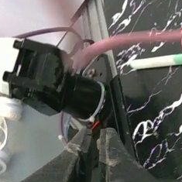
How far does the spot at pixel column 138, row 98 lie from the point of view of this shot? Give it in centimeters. 44.4 centimetres
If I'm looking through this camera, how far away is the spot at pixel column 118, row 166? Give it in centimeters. 9.6 centimetres
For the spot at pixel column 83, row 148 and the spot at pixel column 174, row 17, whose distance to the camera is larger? The spot at pixel column 174, row 17
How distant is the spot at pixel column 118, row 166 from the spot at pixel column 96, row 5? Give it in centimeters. 64.3 centimetres
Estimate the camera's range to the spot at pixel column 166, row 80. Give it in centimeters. 40.9 centimetres
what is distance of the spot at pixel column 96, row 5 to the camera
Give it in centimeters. 70.7 centimetres
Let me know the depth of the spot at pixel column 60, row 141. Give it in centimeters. 60.5 centimetres
